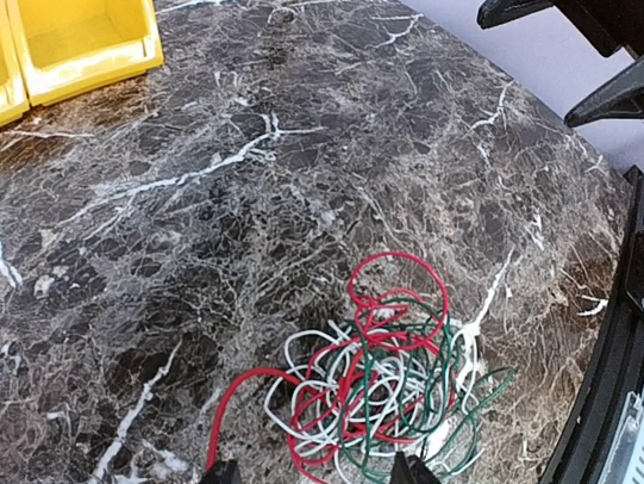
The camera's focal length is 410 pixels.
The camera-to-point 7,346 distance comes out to 18.9 cm.
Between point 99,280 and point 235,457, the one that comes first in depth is point 235,457.
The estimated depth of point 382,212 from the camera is 31.3 cm.
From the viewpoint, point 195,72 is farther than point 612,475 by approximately 11.7 cm.
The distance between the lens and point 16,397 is 17.6 cm.
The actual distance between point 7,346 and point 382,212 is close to 27.9 cm.
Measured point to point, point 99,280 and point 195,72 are 22.3 cm apart.
